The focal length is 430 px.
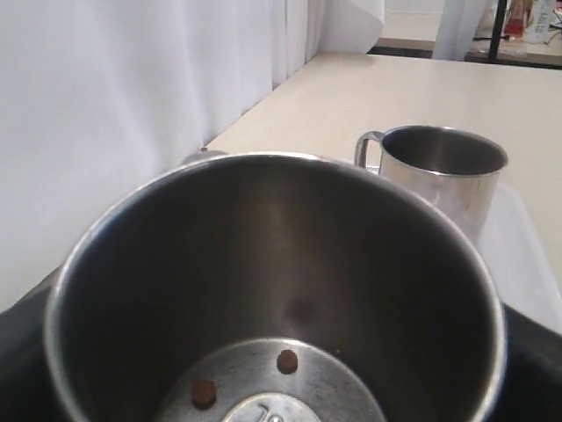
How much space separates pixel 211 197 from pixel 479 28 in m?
1.297

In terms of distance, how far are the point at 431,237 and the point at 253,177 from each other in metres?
0.041

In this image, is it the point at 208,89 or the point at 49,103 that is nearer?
the point at 49,103

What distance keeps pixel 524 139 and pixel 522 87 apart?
0.782 ft

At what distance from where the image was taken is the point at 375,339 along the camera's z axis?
102 mm

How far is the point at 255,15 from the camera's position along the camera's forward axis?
575mm

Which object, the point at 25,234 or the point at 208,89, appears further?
the point at 208,89

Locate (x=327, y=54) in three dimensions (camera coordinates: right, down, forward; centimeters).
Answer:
(10.1, -28.4, 90.2)

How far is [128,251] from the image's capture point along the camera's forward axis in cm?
8.8

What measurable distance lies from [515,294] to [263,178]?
253mm

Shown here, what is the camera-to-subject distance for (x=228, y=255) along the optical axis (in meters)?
0.107

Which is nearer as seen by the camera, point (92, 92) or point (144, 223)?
point (144, 223)

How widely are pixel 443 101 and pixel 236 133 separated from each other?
1.048 ft

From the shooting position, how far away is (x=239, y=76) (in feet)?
1.825

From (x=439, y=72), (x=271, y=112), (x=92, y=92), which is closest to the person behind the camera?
(x=92, y=92)

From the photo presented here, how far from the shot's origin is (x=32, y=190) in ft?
0.921

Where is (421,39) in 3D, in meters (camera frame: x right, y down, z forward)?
(0.350, -0.371, 1.067)

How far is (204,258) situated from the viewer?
10.4cm

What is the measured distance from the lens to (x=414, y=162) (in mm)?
329

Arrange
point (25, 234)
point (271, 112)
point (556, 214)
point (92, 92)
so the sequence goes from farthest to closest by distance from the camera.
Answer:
point (271, 112)
point (556, 214)
point (92, 92)
point (25, 234)

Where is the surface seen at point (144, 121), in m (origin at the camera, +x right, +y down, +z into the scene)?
(-0.118, -0.061, 0.381)

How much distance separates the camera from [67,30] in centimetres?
28.6

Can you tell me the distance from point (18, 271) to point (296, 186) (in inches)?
9.89
